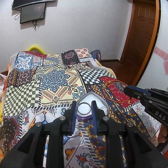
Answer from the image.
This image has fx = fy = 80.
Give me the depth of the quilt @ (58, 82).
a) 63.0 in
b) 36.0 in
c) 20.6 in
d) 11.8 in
d
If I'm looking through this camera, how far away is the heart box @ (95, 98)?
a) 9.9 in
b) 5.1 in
a
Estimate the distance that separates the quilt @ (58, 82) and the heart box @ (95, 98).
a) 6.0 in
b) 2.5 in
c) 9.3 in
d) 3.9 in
a
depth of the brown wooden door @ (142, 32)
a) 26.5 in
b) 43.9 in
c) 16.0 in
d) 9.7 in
b
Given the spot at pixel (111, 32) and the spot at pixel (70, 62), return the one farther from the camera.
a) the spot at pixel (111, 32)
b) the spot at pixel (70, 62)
a
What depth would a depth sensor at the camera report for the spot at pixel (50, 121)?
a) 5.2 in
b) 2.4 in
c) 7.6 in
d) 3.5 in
c
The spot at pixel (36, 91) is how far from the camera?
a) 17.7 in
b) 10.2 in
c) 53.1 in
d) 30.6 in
b
